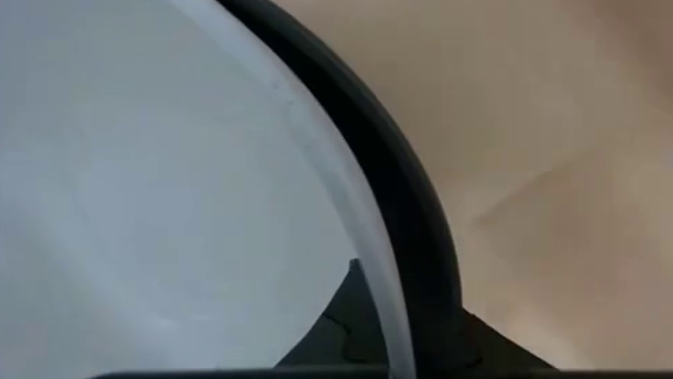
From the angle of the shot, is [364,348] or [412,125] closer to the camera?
[364,348]

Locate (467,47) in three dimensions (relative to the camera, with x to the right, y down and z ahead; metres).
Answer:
(0.036, -0.040, 0.122)

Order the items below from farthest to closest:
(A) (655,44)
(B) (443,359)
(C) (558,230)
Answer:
(C) (558,230) > (A) (655,44) > (B) (443,359)

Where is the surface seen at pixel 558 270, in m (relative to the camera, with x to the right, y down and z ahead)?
(0.071, 0.026, 0.138)

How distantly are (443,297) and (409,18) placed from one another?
79 millimetres

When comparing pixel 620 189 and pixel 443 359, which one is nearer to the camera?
pixel 443 359

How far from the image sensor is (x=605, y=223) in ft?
0.43

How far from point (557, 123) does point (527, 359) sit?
0.09m

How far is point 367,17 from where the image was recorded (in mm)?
125

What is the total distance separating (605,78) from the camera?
0.12 meters

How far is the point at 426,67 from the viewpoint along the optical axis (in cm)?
12.6

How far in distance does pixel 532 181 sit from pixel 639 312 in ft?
0.19

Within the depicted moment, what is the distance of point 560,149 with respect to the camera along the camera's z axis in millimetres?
126

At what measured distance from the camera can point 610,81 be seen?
0.12 metres

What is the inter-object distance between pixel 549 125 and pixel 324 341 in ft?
0.31

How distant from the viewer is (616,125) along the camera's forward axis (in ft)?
0.40

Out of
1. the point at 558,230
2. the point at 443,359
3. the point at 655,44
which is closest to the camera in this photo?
the point at 443,359

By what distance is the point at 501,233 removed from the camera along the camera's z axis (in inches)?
5.41

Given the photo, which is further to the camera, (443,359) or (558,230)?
(558,230)

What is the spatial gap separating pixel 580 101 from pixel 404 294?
0.08 metres

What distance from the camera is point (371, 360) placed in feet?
0.20

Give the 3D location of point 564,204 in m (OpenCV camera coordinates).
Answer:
(0.069, 0.005, 0.131)

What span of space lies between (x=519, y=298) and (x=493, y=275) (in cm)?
1.2
